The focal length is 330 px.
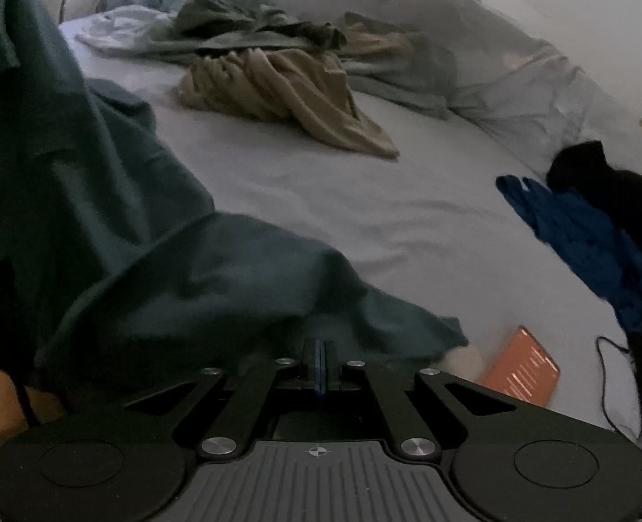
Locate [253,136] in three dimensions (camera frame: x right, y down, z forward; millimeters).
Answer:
(-76, -140, 359)

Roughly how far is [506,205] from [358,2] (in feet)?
1.745

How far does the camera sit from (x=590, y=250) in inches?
18.61

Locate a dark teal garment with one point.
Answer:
[111, 235]

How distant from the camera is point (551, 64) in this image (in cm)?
59.5

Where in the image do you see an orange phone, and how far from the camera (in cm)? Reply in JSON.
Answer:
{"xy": [524, 370], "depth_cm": 26.5}

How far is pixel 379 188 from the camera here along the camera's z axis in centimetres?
36.9

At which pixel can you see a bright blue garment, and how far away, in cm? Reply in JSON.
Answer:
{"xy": [594, 244], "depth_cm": 48.8}

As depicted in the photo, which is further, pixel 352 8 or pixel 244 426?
pixel 352 8

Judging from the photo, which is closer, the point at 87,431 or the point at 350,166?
the point at 87,431

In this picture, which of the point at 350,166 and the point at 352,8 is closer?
the point at 350,166

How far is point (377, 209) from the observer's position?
34.3 cm

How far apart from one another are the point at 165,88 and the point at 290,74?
7.17 inches

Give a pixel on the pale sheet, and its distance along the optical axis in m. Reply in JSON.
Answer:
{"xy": [368, 216], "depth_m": 0.330}

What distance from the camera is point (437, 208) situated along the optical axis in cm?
38.5

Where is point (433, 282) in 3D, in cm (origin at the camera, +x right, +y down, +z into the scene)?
(10.7, 2.1, 31.0)

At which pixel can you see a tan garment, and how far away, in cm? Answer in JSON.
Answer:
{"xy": [287, 95], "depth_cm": 34.4}

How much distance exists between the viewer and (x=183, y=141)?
1.049 feet

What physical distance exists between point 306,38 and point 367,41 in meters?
0.227

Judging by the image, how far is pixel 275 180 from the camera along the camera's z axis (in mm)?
322

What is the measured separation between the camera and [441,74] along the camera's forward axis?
2.050ft

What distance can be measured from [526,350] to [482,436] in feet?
0.955
